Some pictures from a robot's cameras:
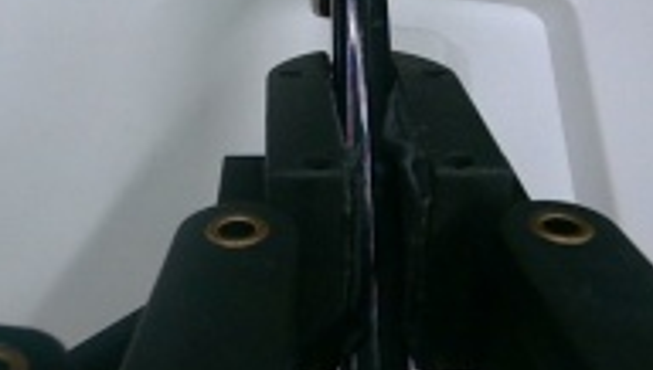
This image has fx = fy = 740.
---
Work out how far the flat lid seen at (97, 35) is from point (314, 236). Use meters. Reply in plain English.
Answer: About 0.092 meters, straight-line.
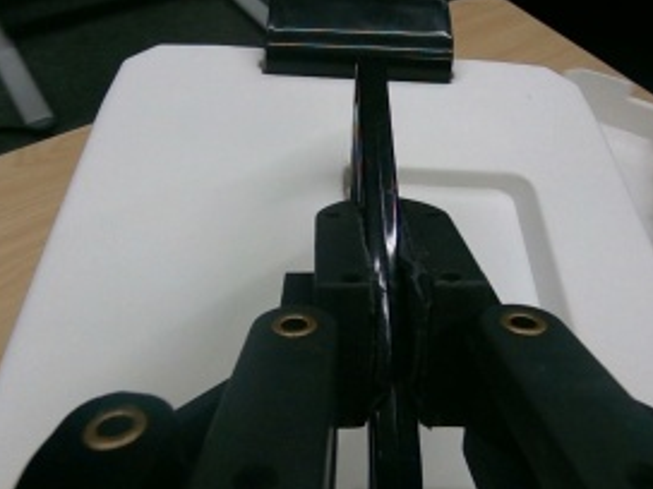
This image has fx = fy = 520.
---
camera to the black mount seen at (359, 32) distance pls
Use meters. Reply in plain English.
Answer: 0.178 meters, roughly.
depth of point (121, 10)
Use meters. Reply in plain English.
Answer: Point (121, 10) sits about 1.833 meters away.
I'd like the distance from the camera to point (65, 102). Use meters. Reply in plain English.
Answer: 1.551 meters, roughly.
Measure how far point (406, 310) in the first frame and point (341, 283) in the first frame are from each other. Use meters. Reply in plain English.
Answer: About 0.009 meters apart.
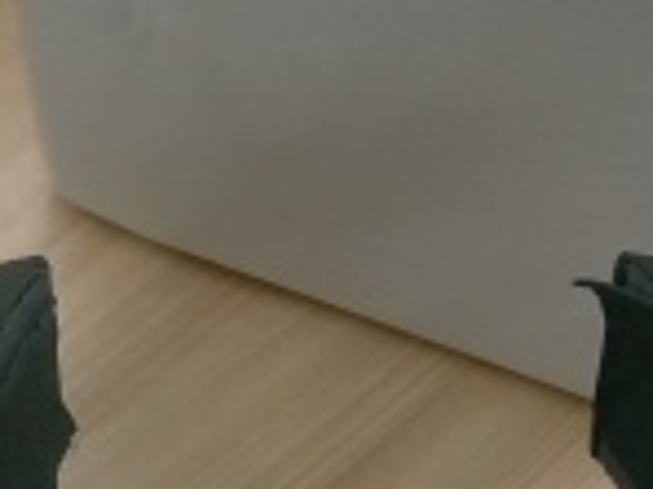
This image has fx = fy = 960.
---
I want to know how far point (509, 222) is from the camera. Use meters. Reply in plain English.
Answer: 0.157 meters or so.
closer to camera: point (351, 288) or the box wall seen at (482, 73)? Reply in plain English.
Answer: Closer: the box wall seen at (482, 73)
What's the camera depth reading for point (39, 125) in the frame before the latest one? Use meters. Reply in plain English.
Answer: Looks like 1.488 meters.
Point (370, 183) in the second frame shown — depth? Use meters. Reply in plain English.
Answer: That's 0.117 meters.
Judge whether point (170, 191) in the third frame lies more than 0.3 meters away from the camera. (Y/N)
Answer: N.
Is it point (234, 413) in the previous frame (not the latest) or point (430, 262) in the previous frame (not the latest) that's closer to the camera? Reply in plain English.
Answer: Should be point (234, 413) in the previous frame (not the latest).
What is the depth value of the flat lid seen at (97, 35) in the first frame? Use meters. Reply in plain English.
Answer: 0.154 meters from the camera.
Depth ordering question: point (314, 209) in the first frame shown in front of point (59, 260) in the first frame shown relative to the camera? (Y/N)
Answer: Y.
